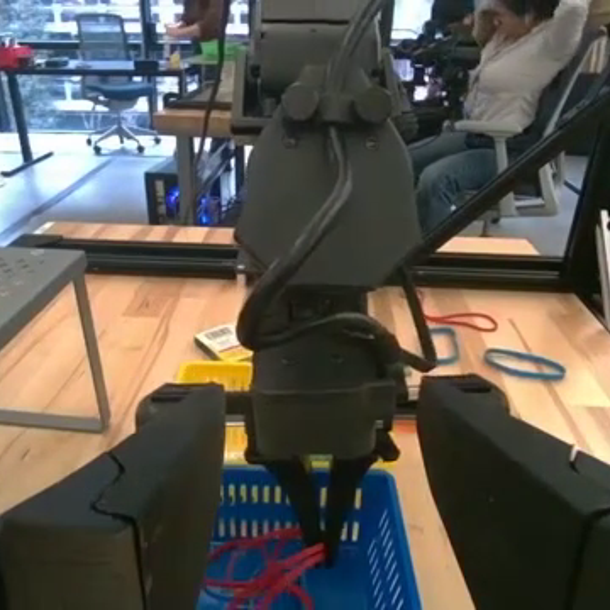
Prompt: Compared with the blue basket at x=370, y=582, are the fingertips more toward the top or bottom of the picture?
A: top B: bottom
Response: A

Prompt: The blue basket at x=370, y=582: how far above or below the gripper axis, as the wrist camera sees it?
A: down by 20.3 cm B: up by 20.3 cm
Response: A

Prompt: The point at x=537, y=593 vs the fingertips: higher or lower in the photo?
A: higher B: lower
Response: B

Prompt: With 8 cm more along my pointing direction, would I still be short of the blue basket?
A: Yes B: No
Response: A

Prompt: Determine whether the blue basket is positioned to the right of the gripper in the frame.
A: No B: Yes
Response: B

